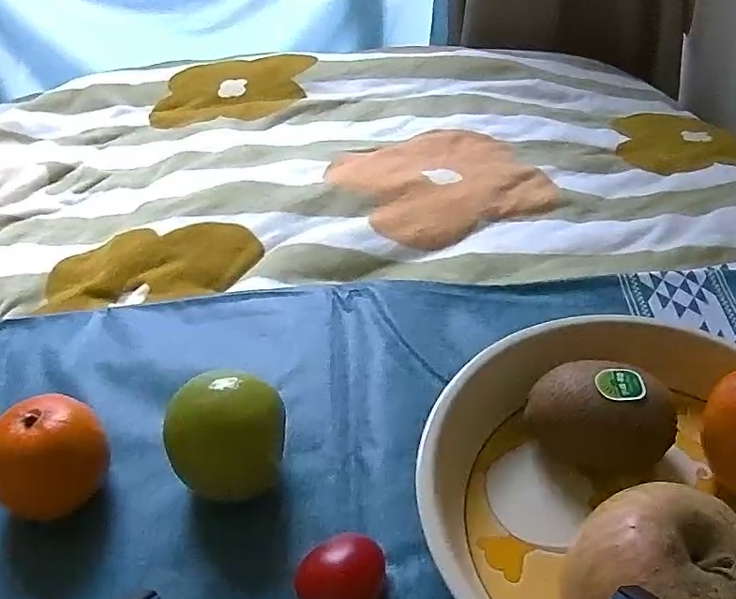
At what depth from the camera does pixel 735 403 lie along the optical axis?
0.833 feet

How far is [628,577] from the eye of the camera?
0.589ft

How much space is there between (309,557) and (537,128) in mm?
882

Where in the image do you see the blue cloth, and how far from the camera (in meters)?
(362, 369), 0.342 meters

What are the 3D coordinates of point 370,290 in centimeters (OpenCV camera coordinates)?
(0.1, -0.5, 39.2)

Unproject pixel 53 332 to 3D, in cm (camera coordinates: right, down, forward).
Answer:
(-18.3, 1.3, 38.1)

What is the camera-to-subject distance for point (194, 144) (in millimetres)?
999

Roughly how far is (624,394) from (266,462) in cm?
14.6

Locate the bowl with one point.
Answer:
(446,444)

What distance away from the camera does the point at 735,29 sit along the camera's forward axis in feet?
3.707

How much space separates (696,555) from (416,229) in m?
0.631

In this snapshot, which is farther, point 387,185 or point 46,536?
point 387,185

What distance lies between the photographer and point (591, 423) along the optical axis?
0.266 meters

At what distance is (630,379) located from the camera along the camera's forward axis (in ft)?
0.892

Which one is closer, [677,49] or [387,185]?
[387,185]

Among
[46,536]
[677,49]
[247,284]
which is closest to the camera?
[46,536]

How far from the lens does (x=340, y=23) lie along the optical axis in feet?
4.979

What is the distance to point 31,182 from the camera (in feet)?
3.118

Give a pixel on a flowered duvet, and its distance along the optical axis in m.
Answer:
(306, 191), 0.852 m

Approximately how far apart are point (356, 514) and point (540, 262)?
0.524 m

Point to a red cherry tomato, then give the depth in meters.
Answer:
(340, 577), 0.228 meters
